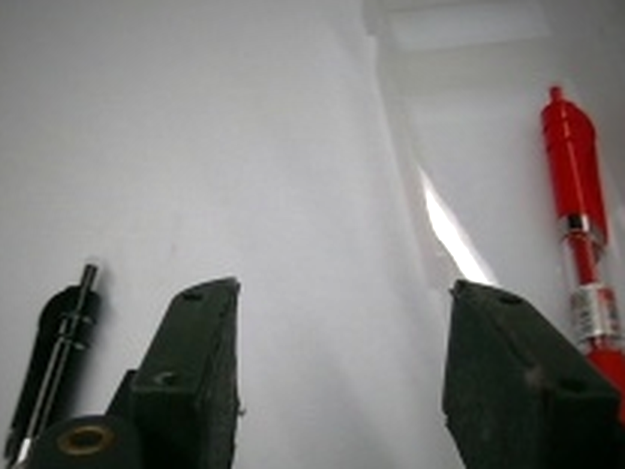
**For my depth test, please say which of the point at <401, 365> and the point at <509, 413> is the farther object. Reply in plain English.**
Between the point at <401, 365> and the point at <509, 413>, the object deeper in the scene is the point at <401, 365>.

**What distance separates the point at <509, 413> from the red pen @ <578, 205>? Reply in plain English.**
Going straight from the point at <509, 413> to the red pen @ <578, 205> covers 5.3 inches.

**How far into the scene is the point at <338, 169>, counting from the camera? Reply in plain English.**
The distance from the camera to the point at <338, 169> comes out to 8.6 inches.

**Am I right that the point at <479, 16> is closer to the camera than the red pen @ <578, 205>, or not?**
no

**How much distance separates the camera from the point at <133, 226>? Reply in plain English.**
The camera is separated from the point at <133, 226> by 8.1 inches.

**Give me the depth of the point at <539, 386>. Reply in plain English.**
From the viewpoint of this photo, the point at <539, 386> is 2.9 inches away.

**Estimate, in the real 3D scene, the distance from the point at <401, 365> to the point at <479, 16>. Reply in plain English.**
Measured in 3D, the distance from the point at <401, 365> to the point at <479, 16> is 5.5 inches.

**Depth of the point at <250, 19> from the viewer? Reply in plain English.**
The camera depth at the point at <250, 19> is 9.9 inches.

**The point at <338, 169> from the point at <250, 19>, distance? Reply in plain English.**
The straight-line distance between the point at <338, 169> and the point at <250, 19> is 3.0 inches.

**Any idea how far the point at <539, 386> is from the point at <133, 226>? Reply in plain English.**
Between the point at <539, 386> and the point at <133, 226>, the distance is 6.2 inches.

